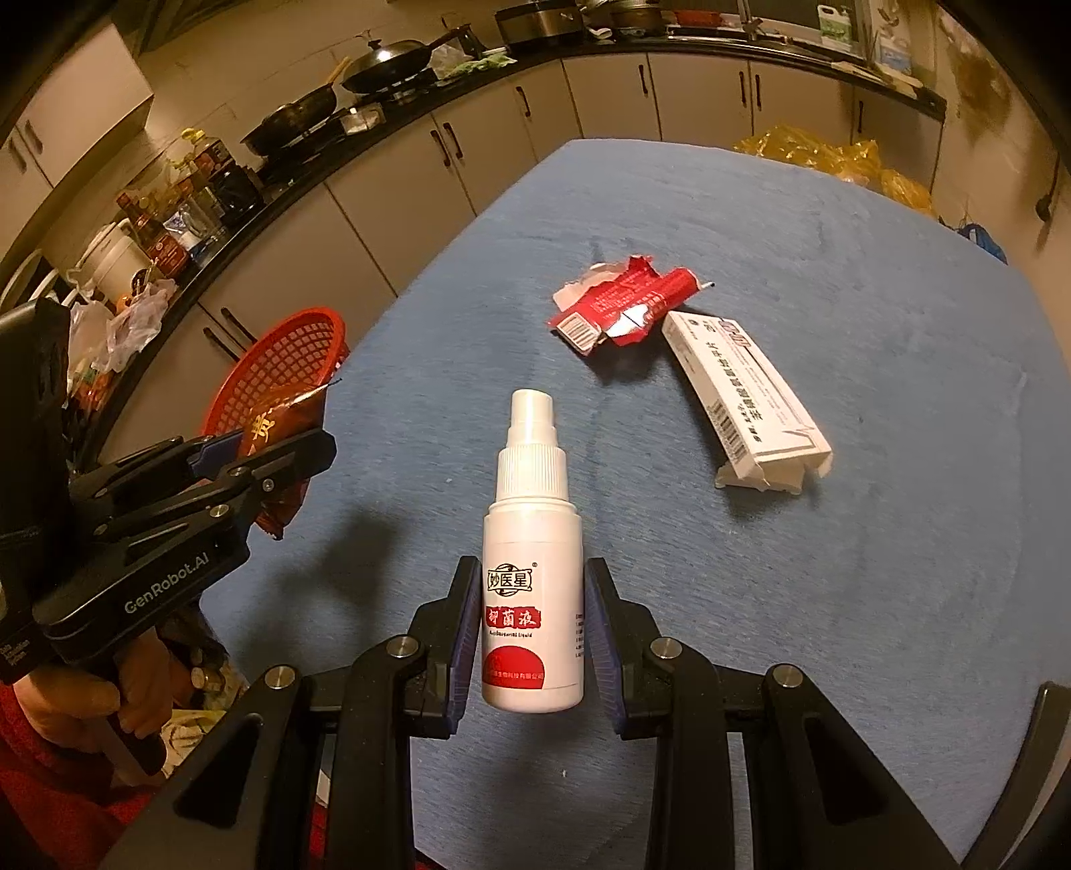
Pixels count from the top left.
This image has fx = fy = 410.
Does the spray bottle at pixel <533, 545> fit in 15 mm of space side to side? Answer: No
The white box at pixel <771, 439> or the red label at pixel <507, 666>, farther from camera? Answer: white box
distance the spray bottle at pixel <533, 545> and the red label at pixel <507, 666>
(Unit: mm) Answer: 33
